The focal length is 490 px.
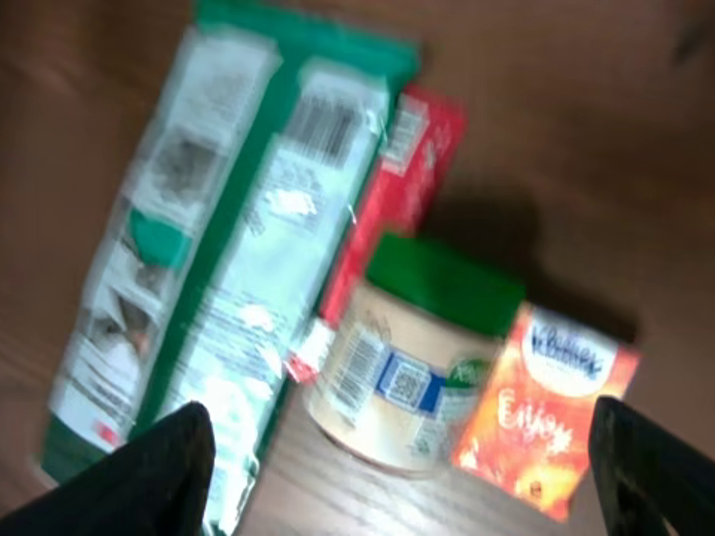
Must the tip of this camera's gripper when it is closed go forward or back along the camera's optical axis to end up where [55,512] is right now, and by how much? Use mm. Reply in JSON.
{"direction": "back", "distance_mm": 36}

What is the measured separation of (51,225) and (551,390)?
0.310 m

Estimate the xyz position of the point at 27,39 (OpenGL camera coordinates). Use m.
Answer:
(-0.220, 0.153, -0.337)

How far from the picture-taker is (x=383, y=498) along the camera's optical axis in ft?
0.779

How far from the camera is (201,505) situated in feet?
0.297

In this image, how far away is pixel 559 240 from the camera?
0.716 ft

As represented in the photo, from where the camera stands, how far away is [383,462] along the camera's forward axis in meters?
0.177

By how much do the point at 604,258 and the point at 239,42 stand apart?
0.720ft

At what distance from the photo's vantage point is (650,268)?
8.06 inches

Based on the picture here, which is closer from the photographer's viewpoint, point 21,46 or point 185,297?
point 185,297

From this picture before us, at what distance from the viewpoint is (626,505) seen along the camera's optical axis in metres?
0.081

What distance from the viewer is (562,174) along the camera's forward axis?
220 millimetres

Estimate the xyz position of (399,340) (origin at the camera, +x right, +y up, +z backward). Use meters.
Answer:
(0.016, -0.026, -0.175)

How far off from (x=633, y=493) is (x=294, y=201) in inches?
7.83

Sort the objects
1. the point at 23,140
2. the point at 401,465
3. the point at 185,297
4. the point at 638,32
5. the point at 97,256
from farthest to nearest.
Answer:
1. the point at 23,140
2. the point at 97,256
3. the point at 185,297
4. the point at 638,32
5. the point at 401,465

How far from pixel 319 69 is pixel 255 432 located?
190 mm

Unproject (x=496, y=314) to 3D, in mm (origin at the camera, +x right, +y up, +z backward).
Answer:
(53, -18, -182)

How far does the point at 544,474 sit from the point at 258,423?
0.464ft

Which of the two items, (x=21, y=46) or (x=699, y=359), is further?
(x=21, y=46)

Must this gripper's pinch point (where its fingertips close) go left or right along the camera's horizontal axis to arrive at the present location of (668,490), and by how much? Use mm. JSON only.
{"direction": "right", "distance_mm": 39}

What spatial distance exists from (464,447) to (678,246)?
0.129 m

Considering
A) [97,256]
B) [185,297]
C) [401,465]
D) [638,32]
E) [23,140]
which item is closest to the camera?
[401,465]

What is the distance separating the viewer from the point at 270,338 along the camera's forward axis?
248mm

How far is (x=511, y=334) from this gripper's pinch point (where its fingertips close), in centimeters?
11.2

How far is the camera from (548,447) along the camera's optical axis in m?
0.186

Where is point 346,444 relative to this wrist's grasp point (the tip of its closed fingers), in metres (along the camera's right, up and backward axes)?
(-0.011, -0.031, -0.086)

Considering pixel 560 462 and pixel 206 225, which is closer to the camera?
pixel 560 462
